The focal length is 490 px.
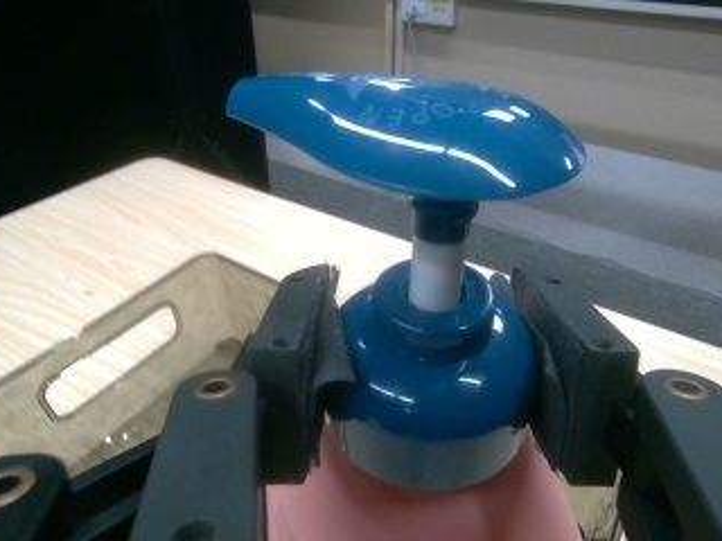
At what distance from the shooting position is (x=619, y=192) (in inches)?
72.44

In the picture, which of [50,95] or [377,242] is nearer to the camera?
[377,242]

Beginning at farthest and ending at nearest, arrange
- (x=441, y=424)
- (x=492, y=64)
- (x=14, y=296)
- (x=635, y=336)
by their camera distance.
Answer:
1. (x=492, y=64)
2. (x=14, y=296)
3. (x=635, y=336)
4. (x=441, y=424)

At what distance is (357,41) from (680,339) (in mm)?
1524

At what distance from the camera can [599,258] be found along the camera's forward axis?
5.047 feet

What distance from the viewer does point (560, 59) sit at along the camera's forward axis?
134.0 cm

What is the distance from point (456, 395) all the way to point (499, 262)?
1544 mm

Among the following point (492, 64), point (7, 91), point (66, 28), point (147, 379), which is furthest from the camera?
point (492, 64)

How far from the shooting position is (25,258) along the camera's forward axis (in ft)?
1.45

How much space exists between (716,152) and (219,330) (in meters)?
1.43

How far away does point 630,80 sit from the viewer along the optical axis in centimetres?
127.7

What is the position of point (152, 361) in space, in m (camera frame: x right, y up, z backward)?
(-0.128, -0.056, -0.305)

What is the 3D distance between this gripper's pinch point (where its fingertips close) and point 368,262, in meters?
0.32

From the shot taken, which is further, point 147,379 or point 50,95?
point 50,95

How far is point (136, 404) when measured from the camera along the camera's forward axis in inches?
11.93

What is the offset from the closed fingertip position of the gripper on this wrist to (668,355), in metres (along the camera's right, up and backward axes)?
(0.204, -0.053, -0.224)

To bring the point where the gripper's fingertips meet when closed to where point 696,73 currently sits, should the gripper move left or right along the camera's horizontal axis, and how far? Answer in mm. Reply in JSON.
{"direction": "right", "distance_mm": 827}

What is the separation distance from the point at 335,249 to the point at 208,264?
15.7cm

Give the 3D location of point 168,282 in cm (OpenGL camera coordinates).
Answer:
(-11.4, -0.7, -29.4)

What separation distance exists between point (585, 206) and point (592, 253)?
292 millimetres

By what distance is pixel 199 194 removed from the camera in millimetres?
529

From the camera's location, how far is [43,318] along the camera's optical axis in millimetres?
377

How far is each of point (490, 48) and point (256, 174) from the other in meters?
0.78

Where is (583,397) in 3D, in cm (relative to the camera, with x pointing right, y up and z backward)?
(3.0, -1.7, -6.6)

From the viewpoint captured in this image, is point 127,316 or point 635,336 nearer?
point 127,316

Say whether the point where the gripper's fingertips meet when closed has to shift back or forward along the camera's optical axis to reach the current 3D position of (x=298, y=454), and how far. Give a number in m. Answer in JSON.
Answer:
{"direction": "back", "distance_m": 0.045}

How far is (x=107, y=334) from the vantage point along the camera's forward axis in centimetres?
26.8
